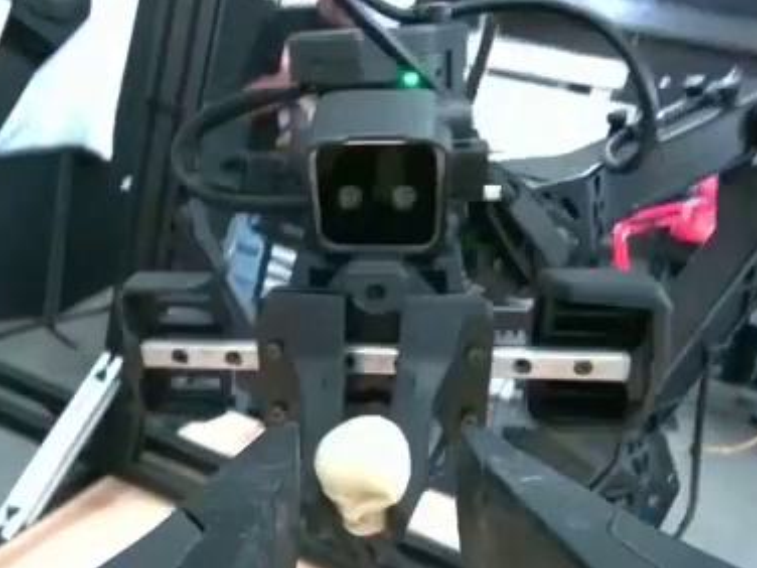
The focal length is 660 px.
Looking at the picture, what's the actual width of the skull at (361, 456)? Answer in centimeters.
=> ~2.1 cm
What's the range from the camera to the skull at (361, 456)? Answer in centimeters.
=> ~14.9 cm
